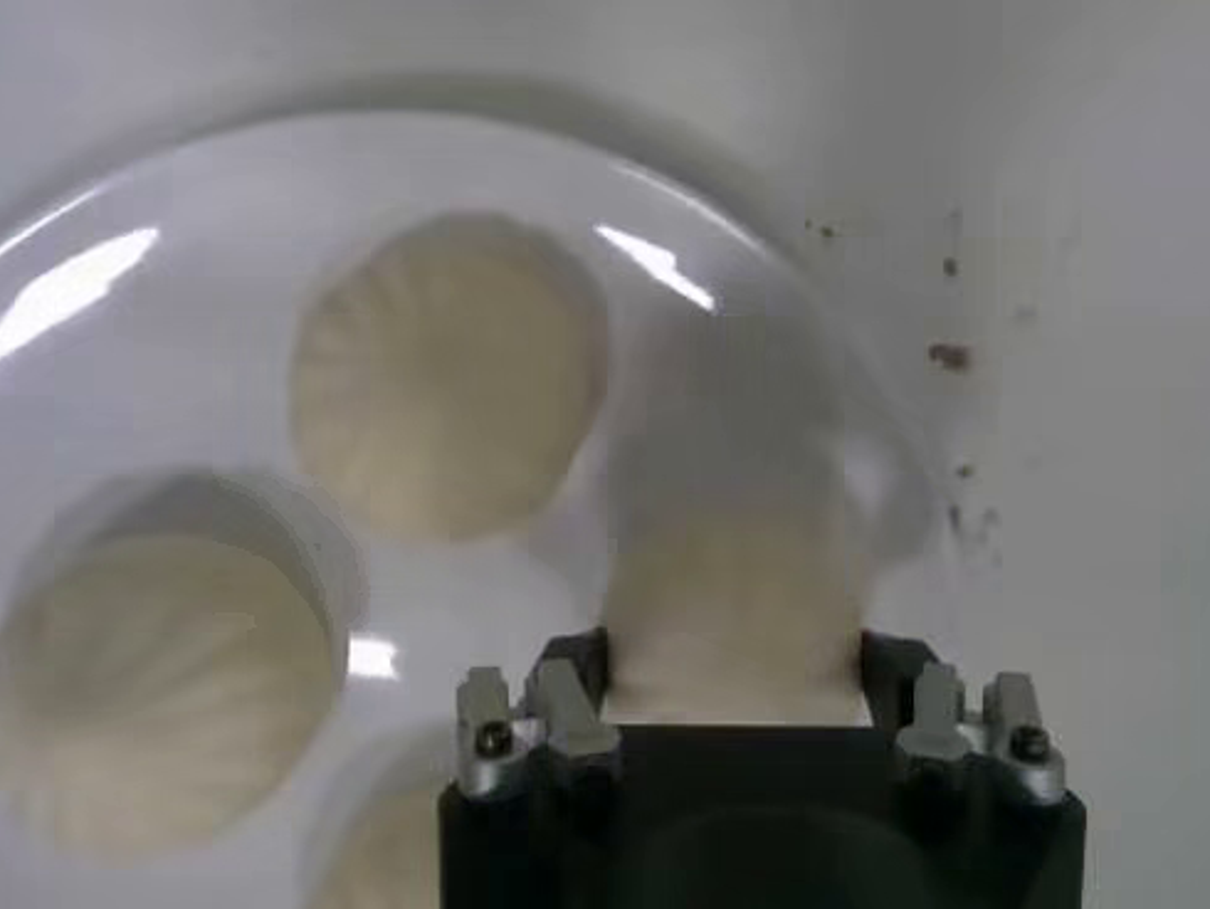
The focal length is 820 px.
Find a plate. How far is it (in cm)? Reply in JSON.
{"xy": [97, 351], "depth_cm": 21.1}
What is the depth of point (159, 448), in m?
0.219
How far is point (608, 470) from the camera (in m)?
0.244
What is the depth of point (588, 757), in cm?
14.9
